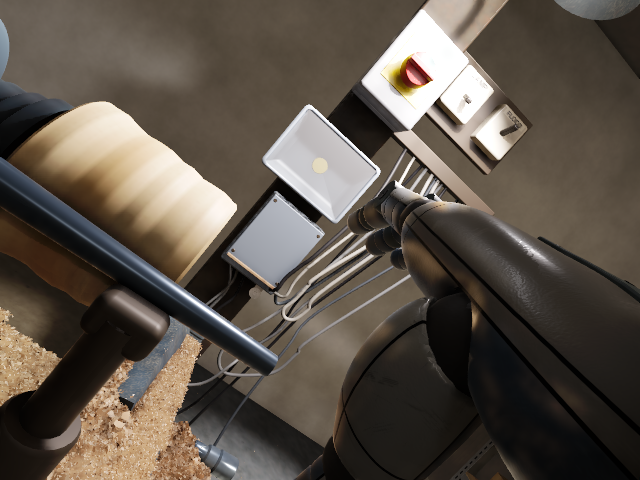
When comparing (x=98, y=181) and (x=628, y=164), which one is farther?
(x=628, y=164)

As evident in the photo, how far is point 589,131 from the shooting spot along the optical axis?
2.082 meters

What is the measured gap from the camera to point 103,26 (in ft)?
5.613

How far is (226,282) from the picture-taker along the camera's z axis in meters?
0.643

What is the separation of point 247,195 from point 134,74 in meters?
0.741

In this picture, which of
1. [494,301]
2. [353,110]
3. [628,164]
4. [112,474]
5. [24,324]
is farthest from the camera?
[628,164]

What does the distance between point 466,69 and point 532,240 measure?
0.593m

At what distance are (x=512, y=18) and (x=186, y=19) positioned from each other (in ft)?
5.117

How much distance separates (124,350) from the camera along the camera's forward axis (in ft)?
0.631

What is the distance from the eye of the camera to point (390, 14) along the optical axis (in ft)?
6.022

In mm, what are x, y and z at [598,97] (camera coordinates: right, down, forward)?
(1472, -753, 2045)

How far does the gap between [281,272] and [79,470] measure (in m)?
0.375

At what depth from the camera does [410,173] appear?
202.1cm

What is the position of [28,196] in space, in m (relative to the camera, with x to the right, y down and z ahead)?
(-0.139, -0.021, 0.185)

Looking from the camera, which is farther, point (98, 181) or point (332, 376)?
point (332, 376)

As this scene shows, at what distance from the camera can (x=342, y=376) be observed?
2246 mm

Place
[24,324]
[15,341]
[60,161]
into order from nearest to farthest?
1. [60,161]
2. [15,341]
3. [24,324]

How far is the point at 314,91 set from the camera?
6.149 ft

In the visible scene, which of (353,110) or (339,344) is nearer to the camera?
(353,110)

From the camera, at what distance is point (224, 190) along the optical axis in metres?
1.931

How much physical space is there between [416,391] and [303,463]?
230.7 centimetres

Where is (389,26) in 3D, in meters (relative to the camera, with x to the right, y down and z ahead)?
(0.332, -1.019, 1.847)

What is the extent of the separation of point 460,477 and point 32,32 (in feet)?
9.825
